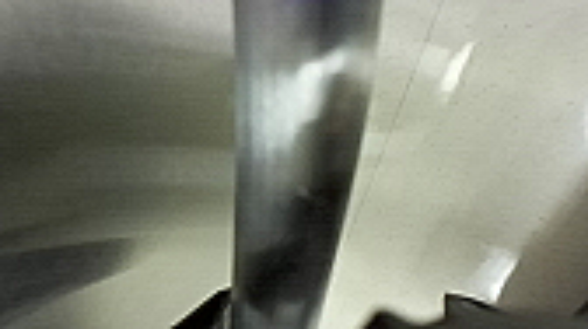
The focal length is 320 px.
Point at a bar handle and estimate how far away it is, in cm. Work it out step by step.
Location: (302, 176)
Endpoints: (237, 163), (356, 165)
Size in the image = √((356 − 237)² + (165 − 163)²) = 119 px
True size ≈ 3.4 cm
Depth = focal length × true size / size in the image = 320 × 3.4 / 119 = 9.1 cm
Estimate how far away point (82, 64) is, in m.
0.17
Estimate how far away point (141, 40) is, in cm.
19.0
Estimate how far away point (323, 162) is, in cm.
8.3
